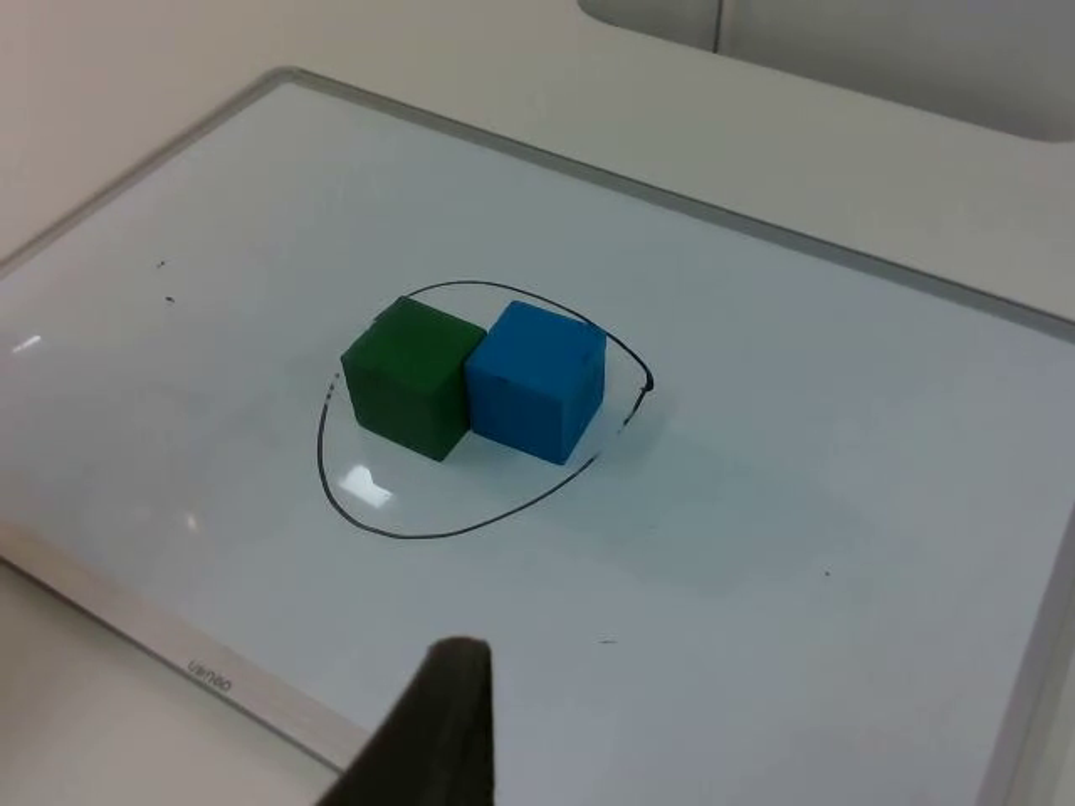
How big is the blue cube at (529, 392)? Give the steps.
True size ≈ 6.6 cm
Endpoints: (512, 446), (556, 314)
Size in the image = sqrt((556 - 512)^2 + (446 - 314)^2) = 139 px
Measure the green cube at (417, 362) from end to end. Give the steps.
True size ≈ 6.6 cm
Endpoints: (386, 437), (440, 310)
Size in the image = sqrt((440 - 386)^2 + (437 - 310)^2) = 138 px
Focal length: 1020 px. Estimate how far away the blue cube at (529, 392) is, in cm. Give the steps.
Depth = focal length * true size / size in the image = 1020 * 6.6 / 139 = 48.4 cm
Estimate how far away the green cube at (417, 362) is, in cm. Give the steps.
Depth = focal length * true size / size in the image = 1020 * 6.6 / 138 = 48.8 cm
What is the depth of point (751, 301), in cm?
56.6
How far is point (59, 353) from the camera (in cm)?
54.2
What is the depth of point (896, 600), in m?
0.439
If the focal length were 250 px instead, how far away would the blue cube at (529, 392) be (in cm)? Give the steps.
Depth = focal length * true size / size in the image = 250 * 6.6 / 139 = 11.9 cm
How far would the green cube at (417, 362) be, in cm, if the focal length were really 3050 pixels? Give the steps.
Depth = focal length * true size / size in the image = 3050 * 6.6 / 138 = 145.9 cm
